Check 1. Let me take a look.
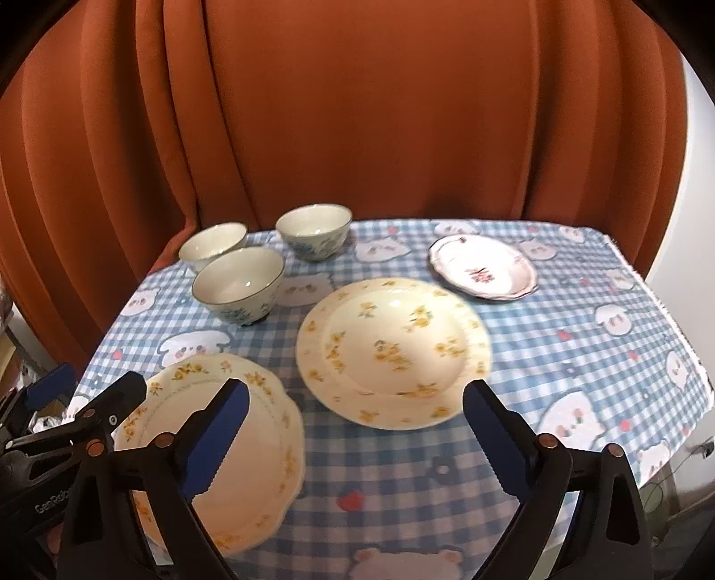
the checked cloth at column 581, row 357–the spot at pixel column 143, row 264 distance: 88.3 centimeters
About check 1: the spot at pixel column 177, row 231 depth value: 58.3 centimeters
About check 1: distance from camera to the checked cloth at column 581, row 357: 27.8 centimeters
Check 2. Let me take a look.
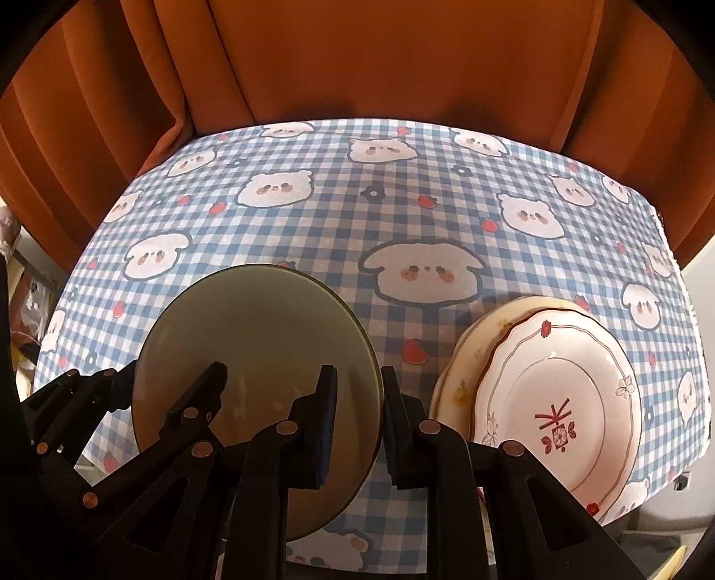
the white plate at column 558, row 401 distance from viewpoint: 16.4 centimeters
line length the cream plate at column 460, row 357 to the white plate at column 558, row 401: 10.0 centimeters
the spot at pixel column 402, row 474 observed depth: 6.4 centimeters
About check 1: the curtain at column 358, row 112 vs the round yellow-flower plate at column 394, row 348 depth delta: 9.1 centimeters
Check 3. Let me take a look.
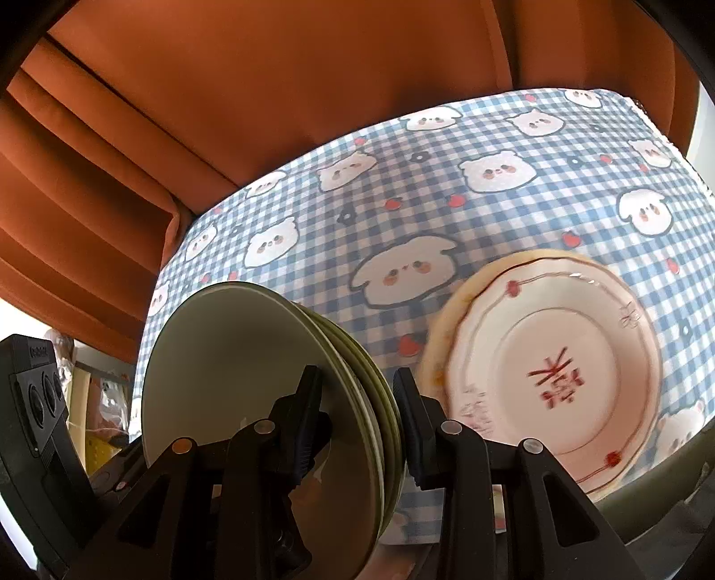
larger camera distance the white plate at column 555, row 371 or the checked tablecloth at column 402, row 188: the checked tablecloth
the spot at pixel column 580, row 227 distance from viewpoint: 21.8 centimeters
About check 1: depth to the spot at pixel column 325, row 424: 25.1 centimeters
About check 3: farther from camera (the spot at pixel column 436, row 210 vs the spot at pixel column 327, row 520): the spot at pixel column 436, row 210
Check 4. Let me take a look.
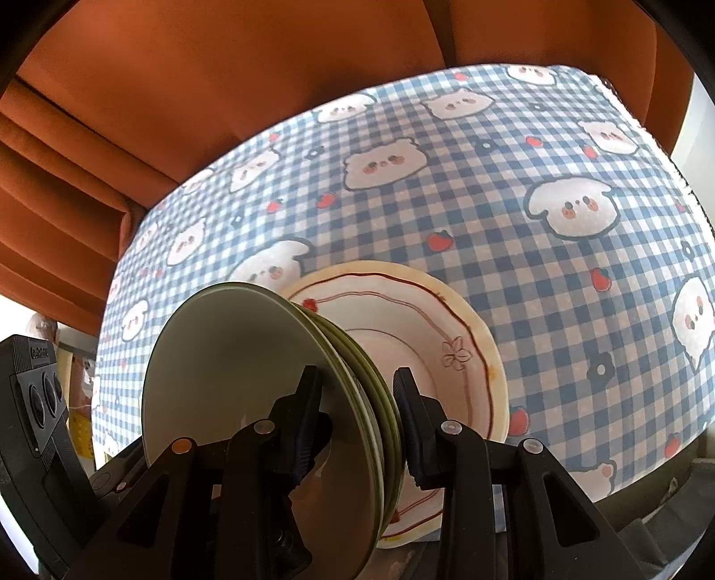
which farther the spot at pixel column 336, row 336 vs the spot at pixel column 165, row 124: the spot at pixel column 165, row 124
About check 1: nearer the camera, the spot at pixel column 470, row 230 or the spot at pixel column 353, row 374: the spot at pixel column 353, row 374
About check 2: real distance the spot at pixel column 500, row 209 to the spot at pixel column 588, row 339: 20.0 centimeters
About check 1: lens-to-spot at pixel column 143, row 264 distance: 52.5 centimeters
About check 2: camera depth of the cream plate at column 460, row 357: 17.1 centimeters
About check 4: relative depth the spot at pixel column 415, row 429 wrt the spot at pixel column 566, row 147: -13.6 centimeters
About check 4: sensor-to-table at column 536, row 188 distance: 21.6 centimeters
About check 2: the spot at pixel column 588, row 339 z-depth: 16.6 centimeters
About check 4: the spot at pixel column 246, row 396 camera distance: 13.5 centimeters
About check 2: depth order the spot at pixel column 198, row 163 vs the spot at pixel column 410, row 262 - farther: the spot at pixel column 198, row 163
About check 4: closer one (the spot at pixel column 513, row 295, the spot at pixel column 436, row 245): the spot at pixel column 513, row 295
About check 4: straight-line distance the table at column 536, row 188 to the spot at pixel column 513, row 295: 12.6 centimeters
